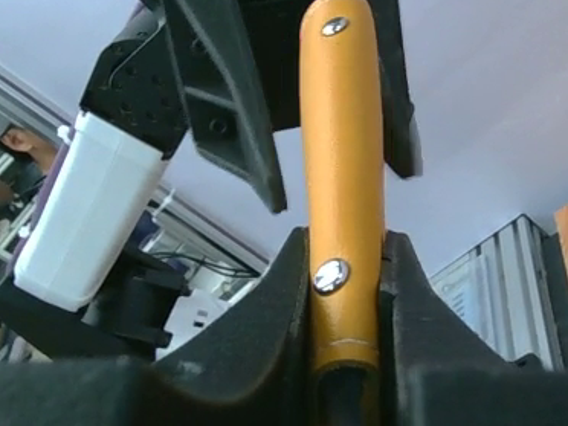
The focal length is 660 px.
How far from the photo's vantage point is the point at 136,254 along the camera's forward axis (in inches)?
21.45

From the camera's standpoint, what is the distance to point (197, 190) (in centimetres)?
84.3

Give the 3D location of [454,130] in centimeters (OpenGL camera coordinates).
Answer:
(19.4, 9.3, -72.5)

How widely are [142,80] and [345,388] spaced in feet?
0.873

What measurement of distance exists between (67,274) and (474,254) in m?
0.523

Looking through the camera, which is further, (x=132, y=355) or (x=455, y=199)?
(x=455, y=199)

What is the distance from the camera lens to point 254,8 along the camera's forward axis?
221 mm

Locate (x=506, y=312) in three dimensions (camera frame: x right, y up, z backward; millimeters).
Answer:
(245, -110, -705)

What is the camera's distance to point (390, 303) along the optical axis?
100mm

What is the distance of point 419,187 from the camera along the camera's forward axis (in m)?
0.785

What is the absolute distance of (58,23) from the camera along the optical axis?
28.74 inches

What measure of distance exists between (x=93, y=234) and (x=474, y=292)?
49.2cm

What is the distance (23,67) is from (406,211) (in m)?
0.472

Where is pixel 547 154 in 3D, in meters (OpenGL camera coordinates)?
(0.303, 0.066, -0.720)

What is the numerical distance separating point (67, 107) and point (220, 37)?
2.099 ft

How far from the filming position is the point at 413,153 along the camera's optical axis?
0.624ft

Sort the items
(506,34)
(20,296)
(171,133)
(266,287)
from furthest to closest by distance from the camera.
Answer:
(506,34)
(20,296)
(171,133)
(266,287)

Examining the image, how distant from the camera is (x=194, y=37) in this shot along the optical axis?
22.2 cm

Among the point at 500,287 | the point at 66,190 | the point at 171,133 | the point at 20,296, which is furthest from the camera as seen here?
the point at 500,287

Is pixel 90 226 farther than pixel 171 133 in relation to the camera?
Yes

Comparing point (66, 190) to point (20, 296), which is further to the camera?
point (20, 296)

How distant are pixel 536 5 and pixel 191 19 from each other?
1.698 ft

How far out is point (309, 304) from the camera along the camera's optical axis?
10.7cm
